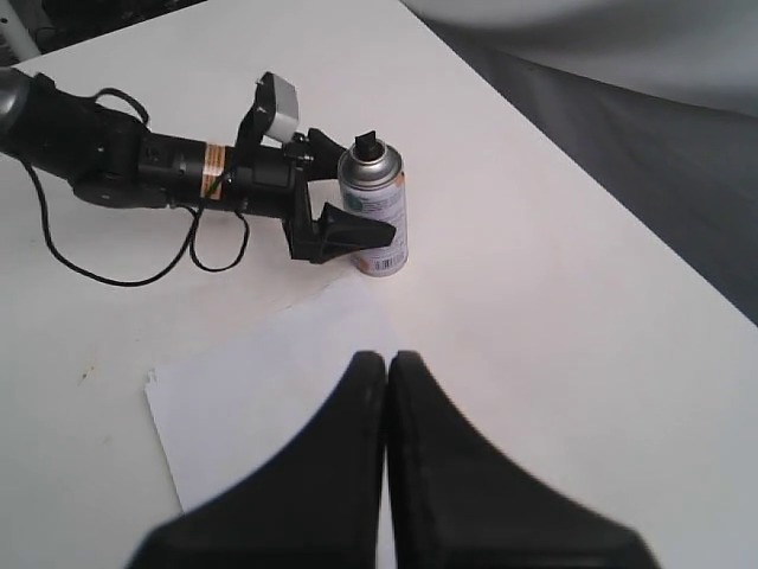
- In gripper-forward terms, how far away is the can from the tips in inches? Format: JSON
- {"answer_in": 15.3}
